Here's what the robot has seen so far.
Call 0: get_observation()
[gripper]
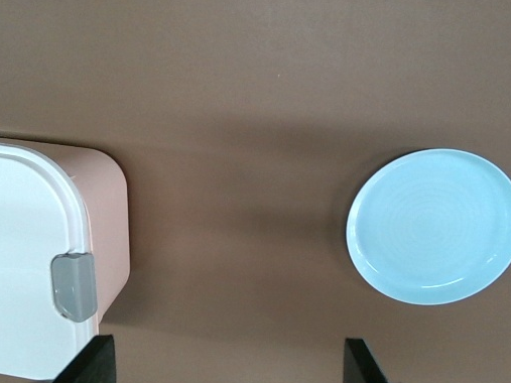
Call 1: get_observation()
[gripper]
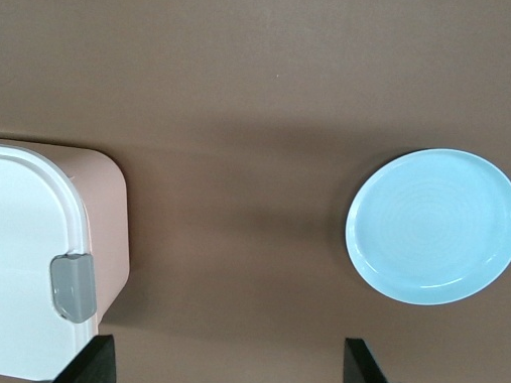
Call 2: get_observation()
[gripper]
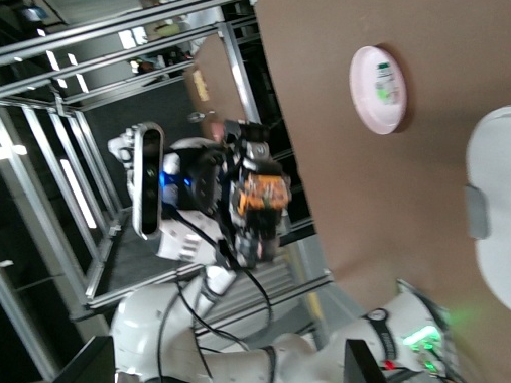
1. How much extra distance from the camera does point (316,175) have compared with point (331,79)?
roughly 35.4 centimeters
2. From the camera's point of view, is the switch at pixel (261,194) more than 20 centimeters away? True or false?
true
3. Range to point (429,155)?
roughly 74.5 centimeters
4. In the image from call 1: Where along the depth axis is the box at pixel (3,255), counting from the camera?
roughly 34.9 centimeters
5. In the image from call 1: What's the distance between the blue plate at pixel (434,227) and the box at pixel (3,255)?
roughly 44.0 centimeters
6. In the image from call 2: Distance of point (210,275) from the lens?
roughly 60.2 centimeters
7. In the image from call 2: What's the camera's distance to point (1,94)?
roughly 188.9 centimeters
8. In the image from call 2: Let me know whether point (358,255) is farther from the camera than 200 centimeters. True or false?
false
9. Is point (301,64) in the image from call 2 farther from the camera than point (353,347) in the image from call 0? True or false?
true
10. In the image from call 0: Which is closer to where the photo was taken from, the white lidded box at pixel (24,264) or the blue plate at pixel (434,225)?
the white lidded box
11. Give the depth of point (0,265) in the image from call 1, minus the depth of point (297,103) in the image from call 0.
-7.0 centimeters
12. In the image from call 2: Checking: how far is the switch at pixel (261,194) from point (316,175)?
roughly 104.8 centimeters
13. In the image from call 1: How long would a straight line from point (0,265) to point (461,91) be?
roughly 47.6 centimeters
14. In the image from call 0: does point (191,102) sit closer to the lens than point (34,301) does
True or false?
false
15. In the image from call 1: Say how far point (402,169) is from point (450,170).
roughly 5.1 centimeters
